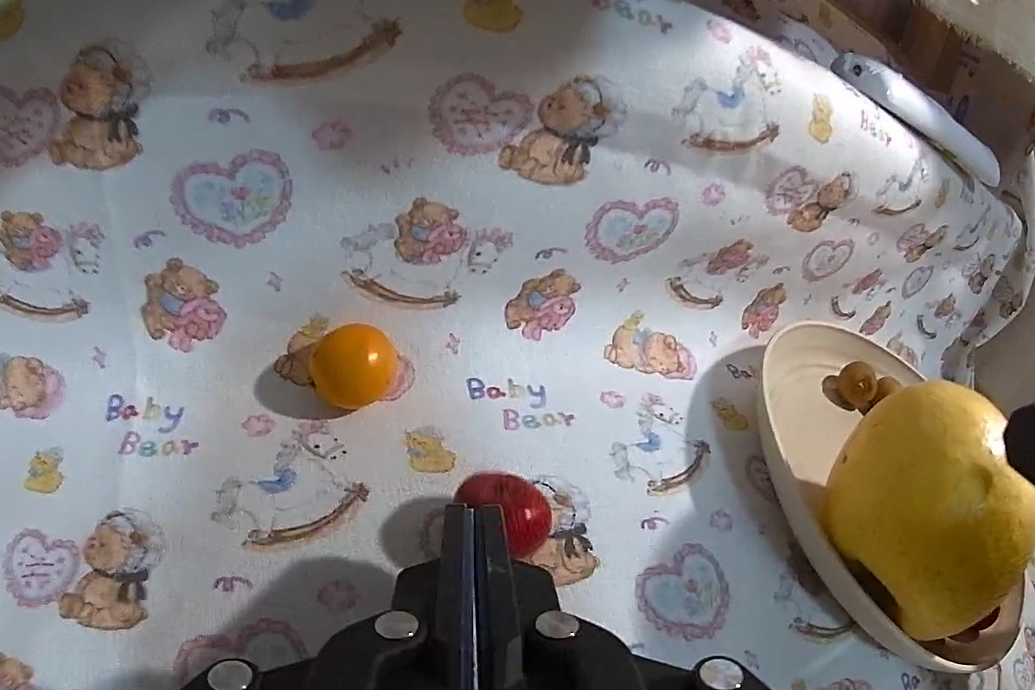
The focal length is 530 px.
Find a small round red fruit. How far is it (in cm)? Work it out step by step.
Position in the image: (526, 508)
Endpoints: (475, 473), (544, 542)
Apparent span = sqrt((544 - 475)**2 + (542 - 473)**2) = 98 px
Physical span ~ 2.7 cm
Distance from the camera = focal length * physical span / apparent span = 530 * 2.7 / 98 = 14.6 cm
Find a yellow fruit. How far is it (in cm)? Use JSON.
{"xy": [881, 508], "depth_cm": 11.4}
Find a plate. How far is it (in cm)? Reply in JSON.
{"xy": [804, 431], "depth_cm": 20.4}
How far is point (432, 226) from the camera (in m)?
0.159
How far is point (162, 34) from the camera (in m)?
0.094
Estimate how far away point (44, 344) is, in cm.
14.6
